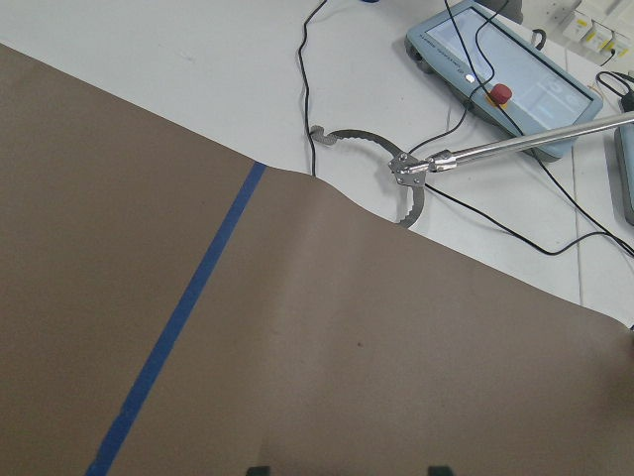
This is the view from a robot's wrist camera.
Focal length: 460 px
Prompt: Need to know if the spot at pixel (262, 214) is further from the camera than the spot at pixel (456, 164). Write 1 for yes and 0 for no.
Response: 0

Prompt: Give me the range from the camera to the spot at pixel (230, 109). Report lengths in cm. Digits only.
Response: 54.5

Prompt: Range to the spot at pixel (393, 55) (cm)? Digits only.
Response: 70.1

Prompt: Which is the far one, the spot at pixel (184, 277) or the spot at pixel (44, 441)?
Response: spot at pixel (184, 277)

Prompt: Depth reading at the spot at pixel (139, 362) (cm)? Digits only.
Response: 27.5

